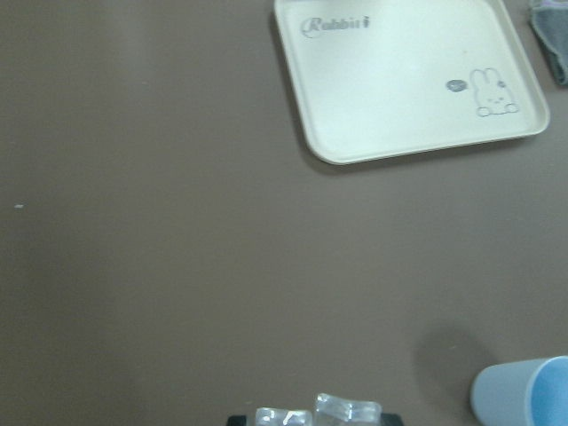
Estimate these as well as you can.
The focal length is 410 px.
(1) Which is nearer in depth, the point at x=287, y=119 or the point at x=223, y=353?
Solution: the point at x=223, y=353
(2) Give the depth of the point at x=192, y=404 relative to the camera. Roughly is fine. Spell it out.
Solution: thirteen inches
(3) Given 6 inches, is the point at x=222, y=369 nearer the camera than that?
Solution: no
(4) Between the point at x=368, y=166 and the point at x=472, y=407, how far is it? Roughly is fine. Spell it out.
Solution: ten inches
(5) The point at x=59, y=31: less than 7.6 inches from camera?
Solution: no
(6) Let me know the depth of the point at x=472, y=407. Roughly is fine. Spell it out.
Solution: fifteen inches
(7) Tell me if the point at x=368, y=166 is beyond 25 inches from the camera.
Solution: no
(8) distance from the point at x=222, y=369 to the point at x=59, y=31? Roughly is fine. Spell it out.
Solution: fourteen inches
